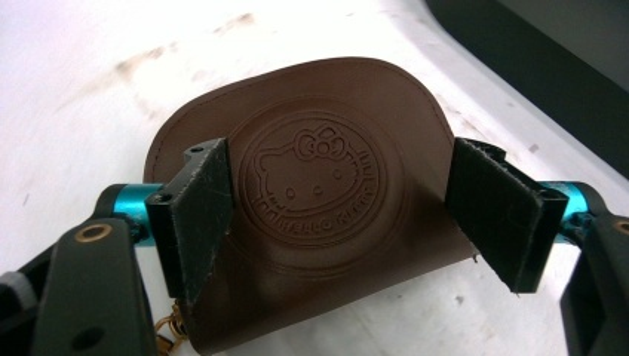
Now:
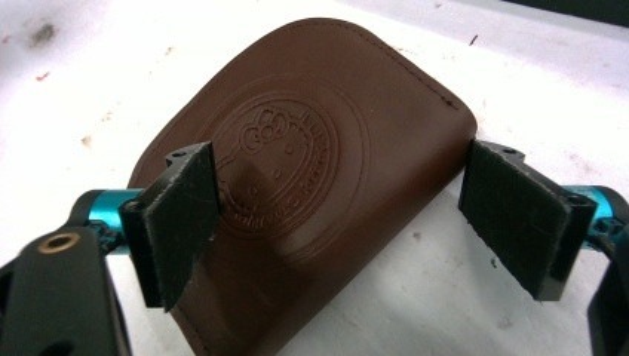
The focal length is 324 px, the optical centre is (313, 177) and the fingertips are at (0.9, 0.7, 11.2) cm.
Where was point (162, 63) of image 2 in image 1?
[227, 33]
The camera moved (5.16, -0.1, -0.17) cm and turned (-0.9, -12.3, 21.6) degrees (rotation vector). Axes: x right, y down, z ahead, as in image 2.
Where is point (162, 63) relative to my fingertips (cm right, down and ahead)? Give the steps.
Same point in image 1: (227, 33)
Lens distortion: small
With the camera's turn undone = (227, 33) rotated by (0.9, 12.3, -21.6) degrees = (251, 62)
Parallax in x = 251 − 162 = 89 px
Pixels from centre = 251 − 313 = -62 px
Depth = (focal length × move right − pixels from centre × move ahead) / parallax = (324 × 5.16 − (-62) × (-0.17)) / 89 = (1671.84 − 10.54) / 89 = 1661.3 / 89 = 18.7 cm
Right of the camera = (x − centre x) × depth / focal length = (162 − 313) × 18.7 / 324 = -8.7 cm
Down from the camera = (y − centre y) × depth / focal length = (63 − 177) × 18.7 / 324 = -6.6 cm
From the fingertips = (right, down, depth) − fingertips = (-8.7, -6.6, 18.7) − (0.9, 0.7, 11.2) = (-9.6, -7.3, 7.5) cm
Between the fingers? no
